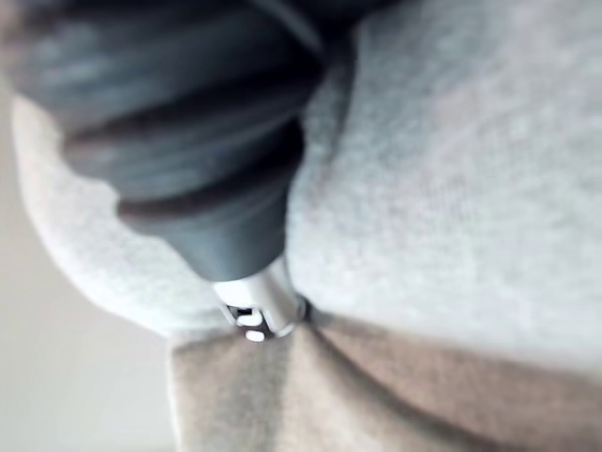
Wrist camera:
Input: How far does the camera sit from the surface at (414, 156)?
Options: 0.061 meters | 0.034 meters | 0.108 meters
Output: 0.061 meters
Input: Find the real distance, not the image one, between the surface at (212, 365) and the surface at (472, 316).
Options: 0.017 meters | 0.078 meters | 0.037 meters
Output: 0.078 meters
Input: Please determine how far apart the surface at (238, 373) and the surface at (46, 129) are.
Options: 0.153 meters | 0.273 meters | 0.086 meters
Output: 0.086 meters
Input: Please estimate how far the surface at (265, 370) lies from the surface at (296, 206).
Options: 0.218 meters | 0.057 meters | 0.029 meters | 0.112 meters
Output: 0.057 meters
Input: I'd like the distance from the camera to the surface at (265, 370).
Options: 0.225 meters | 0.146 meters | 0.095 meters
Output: 0.095 meters
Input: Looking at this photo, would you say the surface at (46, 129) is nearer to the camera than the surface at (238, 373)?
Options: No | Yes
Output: Yes
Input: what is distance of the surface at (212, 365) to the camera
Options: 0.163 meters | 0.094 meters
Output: 0.094 meters
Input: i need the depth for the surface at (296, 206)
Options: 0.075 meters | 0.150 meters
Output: 0.075 meters
